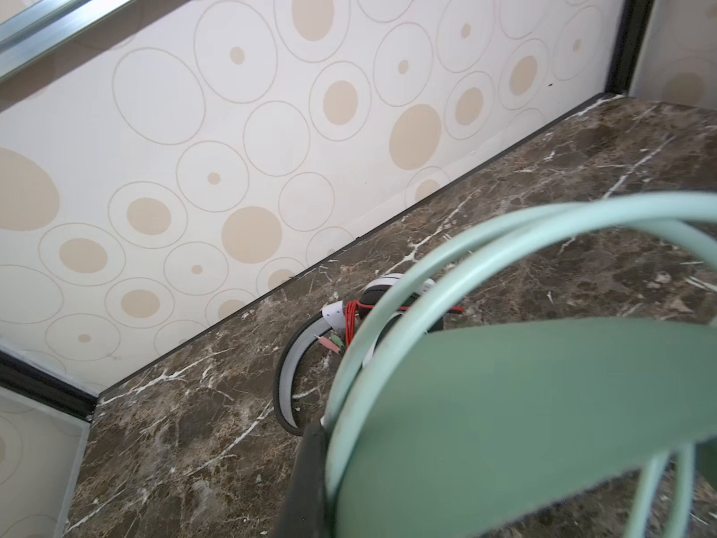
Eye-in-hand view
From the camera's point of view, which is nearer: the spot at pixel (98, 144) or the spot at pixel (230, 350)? The spot at pixel (98, 144)
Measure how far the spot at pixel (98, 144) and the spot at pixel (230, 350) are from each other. 0.331m
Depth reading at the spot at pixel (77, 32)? 0.278m
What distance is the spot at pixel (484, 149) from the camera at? 0.622m
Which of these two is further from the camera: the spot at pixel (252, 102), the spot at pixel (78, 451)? The spot at pixel (78, 451)
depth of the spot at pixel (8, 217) 0.355m
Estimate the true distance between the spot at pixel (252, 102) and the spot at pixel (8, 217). 0.351m
